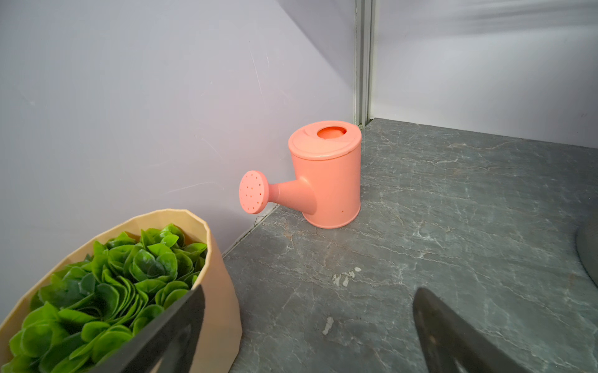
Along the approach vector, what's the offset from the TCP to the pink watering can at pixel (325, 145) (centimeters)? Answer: 18.3
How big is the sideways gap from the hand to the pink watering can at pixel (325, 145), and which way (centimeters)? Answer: right by 2.8
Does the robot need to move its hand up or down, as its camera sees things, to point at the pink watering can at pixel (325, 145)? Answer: up
